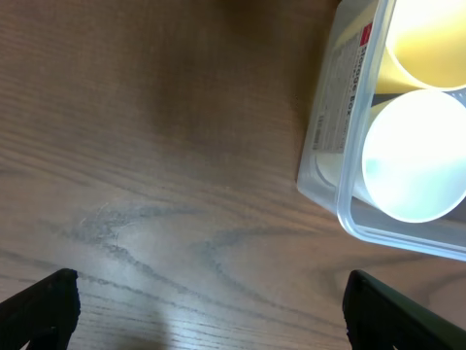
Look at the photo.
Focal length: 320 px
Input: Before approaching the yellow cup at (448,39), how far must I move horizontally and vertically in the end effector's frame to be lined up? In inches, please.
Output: 6.0 right, then 2.5 up
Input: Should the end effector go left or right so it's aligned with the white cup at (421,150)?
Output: right
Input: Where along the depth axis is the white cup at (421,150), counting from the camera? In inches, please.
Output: 7.5
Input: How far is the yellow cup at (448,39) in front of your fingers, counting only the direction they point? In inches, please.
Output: 5.8
